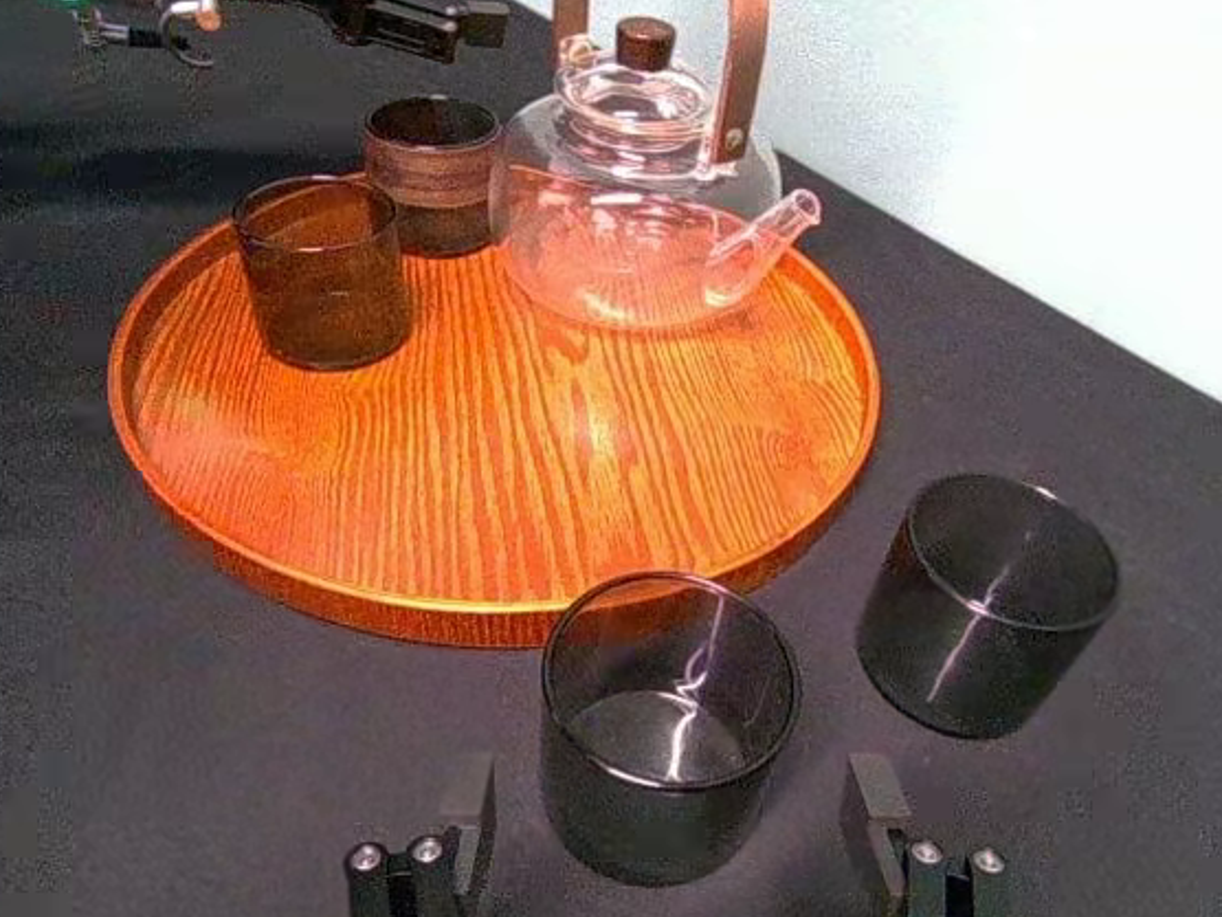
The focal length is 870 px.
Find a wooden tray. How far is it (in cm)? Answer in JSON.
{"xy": [526, 462], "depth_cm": 34.8}
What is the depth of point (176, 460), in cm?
33.0
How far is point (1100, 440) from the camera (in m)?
0.393
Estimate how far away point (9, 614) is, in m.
0.280
